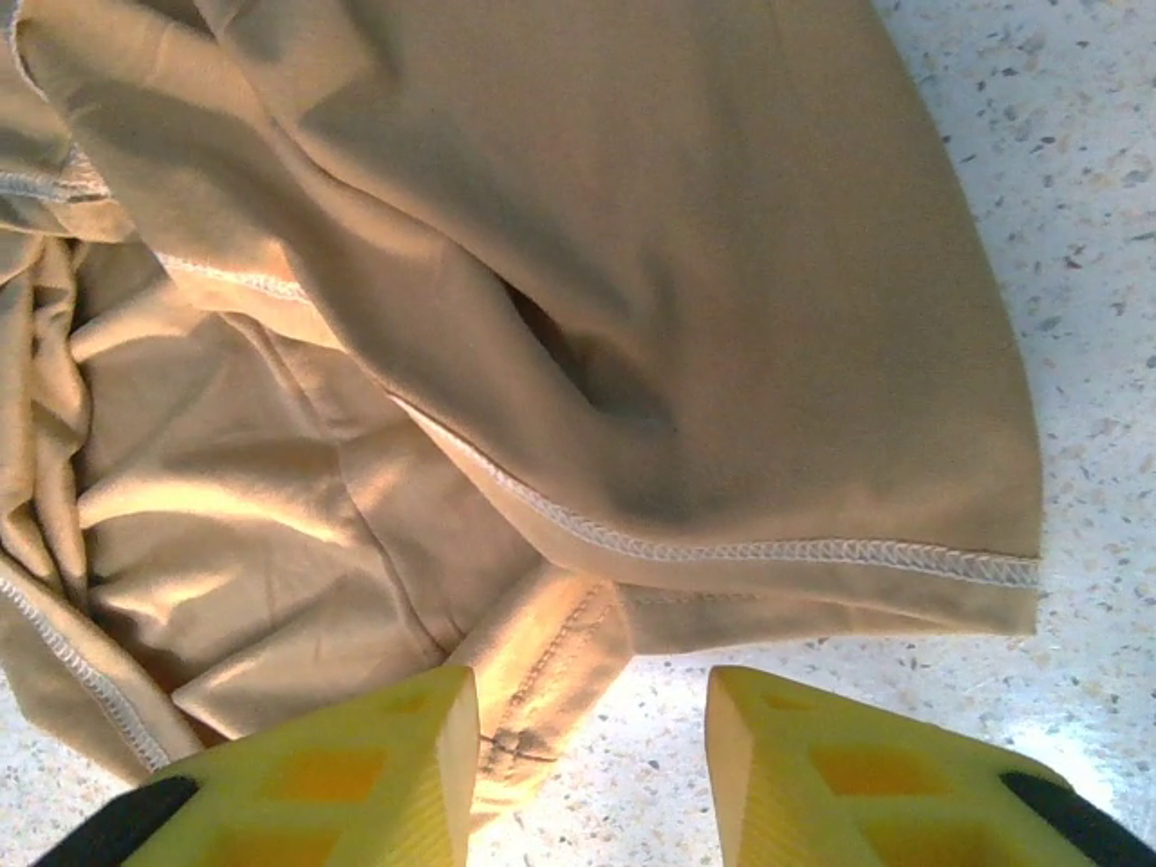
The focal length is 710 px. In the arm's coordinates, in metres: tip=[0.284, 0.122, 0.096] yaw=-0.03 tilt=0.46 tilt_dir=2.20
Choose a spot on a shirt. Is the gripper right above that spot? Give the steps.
Shirt: at (544, 667)
Where the gripper would land: (677, 568)
Gap right in the image ≈ -0.036 m
Gap up in the image ≈ -0.032 m
Image right, in the arm's axes = (cos(yaw), sin(yaw)) = (cos(-0.03), sin(-0.03)) = (1.000, -0.030)
Image up, in the arm's axes = (-sin(yaw), cos(yaw)) = (0.030, 1.000)
Move = gap right · image right + gap up · image up = -0.036 · (1.000, -0.030) + (-0.032) · (0.030, 1.000) = (-0.037, -0.031) m
New position = tip + move = (0.284, 0.122) + (-0.037, -0.031) = (0.247, 0.091) m
Length of the move = √((-0.037)² + (-0.031)²) = 0.048 m
Lined up (within 0.02 m)? 0.048 ≥ 0.02, so no
